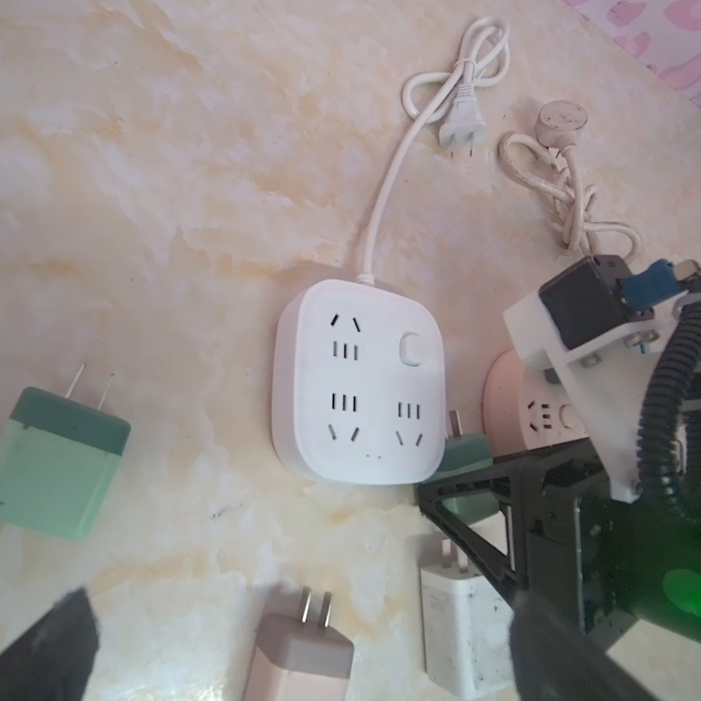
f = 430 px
1. Would you agree or disagree that, from the camera's view, the held plug at (467,453) is not on the gripper's left?
A: agree
B: disagree
A
2. Suppose the picture is reflected across a vertical line. Would the held plug at (467,453) then sit to the left or right of the strip at (358,385)?
A: right
B: left
B
